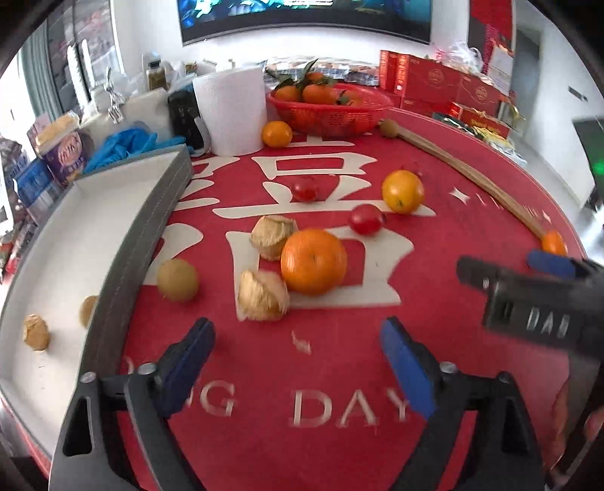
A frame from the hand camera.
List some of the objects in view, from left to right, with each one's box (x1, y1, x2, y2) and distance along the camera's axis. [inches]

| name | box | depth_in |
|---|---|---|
| blue glove | [83, 128, 186, 174] | 8.3 |
| beige dried fruit | [157, 258, 199, 303] | 4.5 |
| white paper towel roll | [194, 66, 267, 156] | 7.5 |
| beige dried fruit | [237, 270, 290, 321] | 4.2 |
| beige dried fruit | [250, 215, 298, 261] | 5.2 |
| red plastic basket | [267, 83, 392, 137] | 8.8 |
| red cherry tomato | [291, 177, 319, 202] | 6.6 |
| red cherry tomato | [348, 204, 386, 235] | 5.6 |
| red gift box | [400, 98, 449, 118] | 39.8 |

